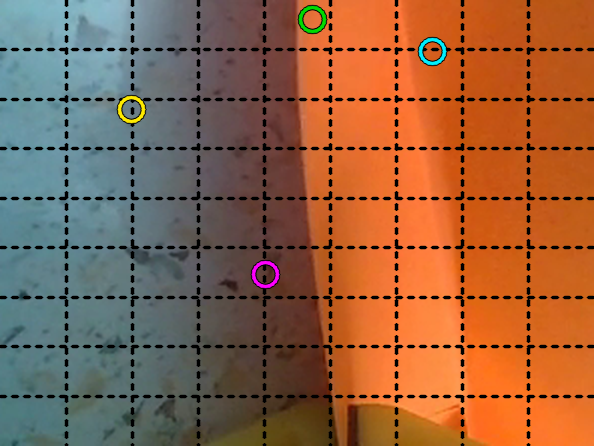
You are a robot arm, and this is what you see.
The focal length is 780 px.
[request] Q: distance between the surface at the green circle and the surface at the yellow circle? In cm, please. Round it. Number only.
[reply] 2
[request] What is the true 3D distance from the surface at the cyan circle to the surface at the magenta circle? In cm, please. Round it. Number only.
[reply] 3
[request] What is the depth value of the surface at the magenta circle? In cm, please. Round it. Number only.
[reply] 9
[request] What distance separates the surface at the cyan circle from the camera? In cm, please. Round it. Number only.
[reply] 9
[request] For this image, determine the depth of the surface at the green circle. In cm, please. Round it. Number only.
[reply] 8
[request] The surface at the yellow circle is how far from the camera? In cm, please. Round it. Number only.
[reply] 7
